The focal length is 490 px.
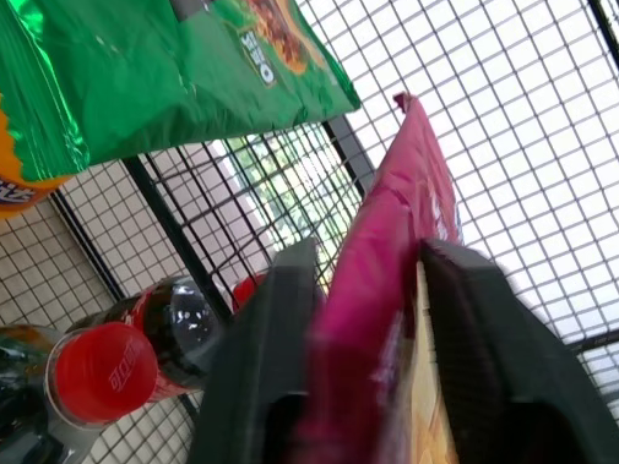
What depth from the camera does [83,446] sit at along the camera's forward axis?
0.17m

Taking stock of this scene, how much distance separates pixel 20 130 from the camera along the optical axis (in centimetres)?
7.9

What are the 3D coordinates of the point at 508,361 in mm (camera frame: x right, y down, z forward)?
(26, 17, 65)

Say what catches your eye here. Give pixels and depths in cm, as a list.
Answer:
- pink chip bag [396, 301]: 9.0 cm

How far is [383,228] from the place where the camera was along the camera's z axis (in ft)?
0.33

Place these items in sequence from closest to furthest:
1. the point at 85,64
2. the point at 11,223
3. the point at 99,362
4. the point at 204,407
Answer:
the point at 204,407
the point at 85,64
the point at 99,362
the point at 11,223

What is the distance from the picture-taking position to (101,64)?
9.5 cm

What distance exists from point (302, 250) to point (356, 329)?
0.072 feet

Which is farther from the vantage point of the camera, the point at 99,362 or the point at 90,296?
the point at 90,296

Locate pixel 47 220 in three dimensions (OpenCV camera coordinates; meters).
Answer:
(-0.190, -0.008, 0.343)

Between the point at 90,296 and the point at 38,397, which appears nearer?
the point at 38,397

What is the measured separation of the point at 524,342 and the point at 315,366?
2.9 centimetres

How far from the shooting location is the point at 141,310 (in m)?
0.23

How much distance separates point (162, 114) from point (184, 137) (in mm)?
12

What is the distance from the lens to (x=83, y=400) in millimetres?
144

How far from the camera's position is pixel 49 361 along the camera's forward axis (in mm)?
153

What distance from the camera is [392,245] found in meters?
0.10

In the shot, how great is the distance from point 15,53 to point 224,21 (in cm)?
8.2
